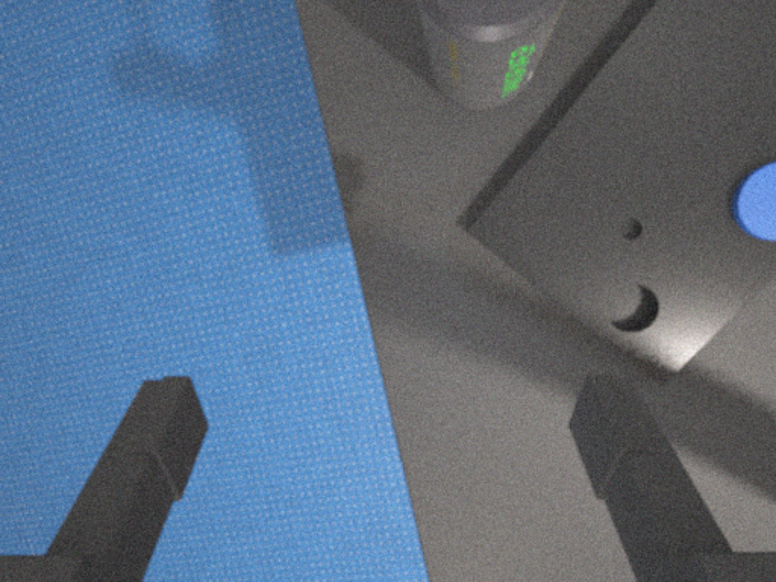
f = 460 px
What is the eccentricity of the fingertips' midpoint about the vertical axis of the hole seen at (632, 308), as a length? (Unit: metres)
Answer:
0.124m
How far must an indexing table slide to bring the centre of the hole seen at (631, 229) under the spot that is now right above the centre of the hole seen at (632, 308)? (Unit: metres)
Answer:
0.049m
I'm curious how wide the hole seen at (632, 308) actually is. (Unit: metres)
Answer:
0.031m
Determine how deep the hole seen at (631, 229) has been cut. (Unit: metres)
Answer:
0.007m
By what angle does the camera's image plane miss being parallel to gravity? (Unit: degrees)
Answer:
77 deg
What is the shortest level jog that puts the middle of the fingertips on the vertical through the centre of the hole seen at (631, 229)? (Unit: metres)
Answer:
0.128m
